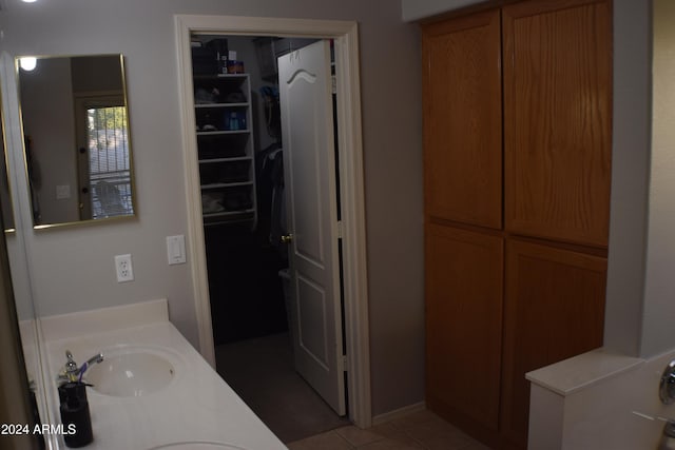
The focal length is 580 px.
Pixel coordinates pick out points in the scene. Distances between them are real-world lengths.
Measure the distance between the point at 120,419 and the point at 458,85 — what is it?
2.11 metres

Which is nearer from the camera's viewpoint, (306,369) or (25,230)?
(25,230)

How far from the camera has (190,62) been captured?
2.53m

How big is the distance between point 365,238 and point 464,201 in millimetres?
545

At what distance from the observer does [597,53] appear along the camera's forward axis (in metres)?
2.20

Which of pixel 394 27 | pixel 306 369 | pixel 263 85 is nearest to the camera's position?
pixel 394 27

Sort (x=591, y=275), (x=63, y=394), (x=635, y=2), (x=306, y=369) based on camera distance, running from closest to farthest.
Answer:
(x=63, y=394), (x=635, y=2), (x=591, y=275), (x=306, y=369)

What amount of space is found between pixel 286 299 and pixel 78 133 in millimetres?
2255

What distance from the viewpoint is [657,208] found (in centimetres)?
188

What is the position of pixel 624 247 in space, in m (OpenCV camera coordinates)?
(0.96, 0.07, 1.95)

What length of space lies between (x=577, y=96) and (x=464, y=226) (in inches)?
34.5

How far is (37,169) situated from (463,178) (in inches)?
73.9

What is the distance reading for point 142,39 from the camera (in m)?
2.41

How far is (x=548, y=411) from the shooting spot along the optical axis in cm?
182

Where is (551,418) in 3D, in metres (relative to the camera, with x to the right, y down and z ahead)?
(0.67, 0.61, 1.82)

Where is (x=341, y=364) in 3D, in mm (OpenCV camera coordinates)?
(21, 776, 3250)

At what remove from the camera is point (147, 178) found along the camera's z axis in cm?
250

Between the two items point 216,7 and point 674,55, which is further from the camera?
point 216,7

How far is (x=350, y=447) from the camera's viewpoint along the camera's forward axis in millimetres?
3020

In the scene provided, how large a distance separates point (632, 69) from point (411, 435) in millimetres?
2121

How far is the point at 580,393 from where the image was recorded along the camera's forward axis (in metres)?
1.80

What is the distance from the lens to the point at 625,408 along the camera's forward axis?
1.96 metres

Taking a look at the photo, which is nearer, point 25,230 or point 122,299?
point 25,230
